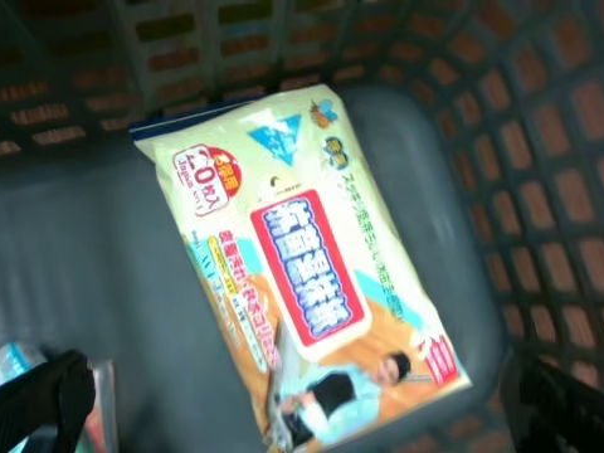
Input: Looking at this photo, what's the depth of the spot at <330, 376>? Roughly is fine.
Output: Roughly 23 cm.
Input: Work out which of the spot at <390, 121> and the spot at <123, 290> is closer to the camera.
Output: The spot at <123, 290>.
Input: the depth at the spot at <501, 100>? Roughly is fine.
Output: Roughly 22 cm.
Input: Taking depth into account, what's the distance between the spot at <123, 290> and the spot at <501, 100>? Roughly is fine.
Output: Roughly 24 cm.
Input: How far is the spot at <346, 227> from me, looking through this camera? Roughly is fine.
Output: Roughly 24 cm.
Input: Work out how far the spot at <144, 283> is from the camera's viewpoint. Roughly is fine.
Output: Roughly 25 cm.
Input: If I'm looking through this camera, how far away is the spot at <91, 117>? Roughly is fine.
Output: Roughly 22 cm.
